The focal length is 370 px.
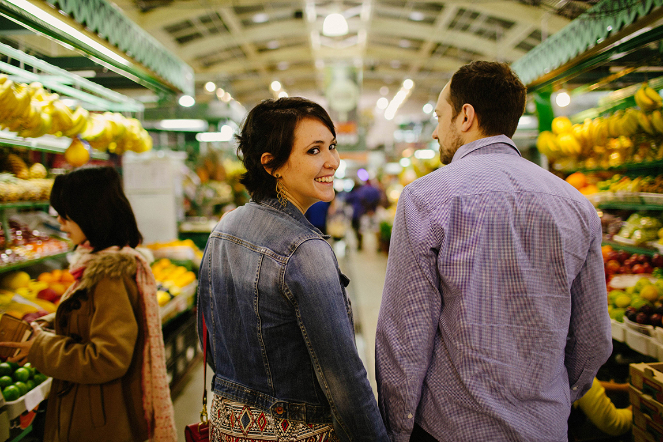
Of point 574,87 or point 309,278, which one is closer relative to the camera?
point 309,278

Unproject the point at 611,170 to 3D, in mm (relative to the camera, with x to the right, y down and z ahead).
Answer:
(2915, -528, 3848)

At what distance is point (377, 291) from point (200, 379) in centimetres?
348

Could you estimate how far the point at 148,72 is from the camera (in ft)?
9.77

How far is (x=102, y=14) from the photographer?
235 centimetres

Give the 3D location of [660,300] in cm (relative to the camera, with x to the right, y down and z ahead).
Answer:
(216, 52, 242)

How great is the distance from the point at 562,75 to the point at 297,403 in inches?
130

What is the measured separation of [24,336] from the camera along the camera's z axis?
1697 mm

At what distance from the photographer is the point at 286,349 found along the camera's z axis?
1.12 meters

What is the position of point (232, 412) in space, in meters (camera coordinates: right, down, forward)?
(-0.32, 0.62, 1.20)

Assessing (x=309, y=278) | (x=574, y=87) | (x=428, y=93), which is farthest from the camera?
(x=428, y=93)

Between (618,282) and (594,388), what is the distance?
1073 mm

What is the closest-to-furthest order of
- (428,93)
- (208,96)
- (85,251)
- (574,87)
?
(85,251)
(574,87)
(208,96)
(428,93)

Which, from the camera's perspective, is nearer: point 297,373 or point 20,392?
point 297,373

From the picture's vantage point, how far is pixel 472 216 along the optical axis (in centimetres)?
112

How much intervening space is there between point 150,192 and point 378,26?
9.48 meters

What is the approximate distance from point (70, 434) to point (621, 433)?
9.77 ft

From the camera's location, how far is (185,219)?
5578 mm

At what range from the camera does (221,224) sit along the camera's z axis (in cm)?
132

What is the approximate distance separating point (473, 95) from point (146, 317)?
5.40ft

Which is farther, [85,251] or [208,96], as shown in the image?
[208,96]

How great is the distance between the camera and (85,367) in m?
1.48

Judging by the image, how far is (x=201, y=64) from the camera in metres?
13.2
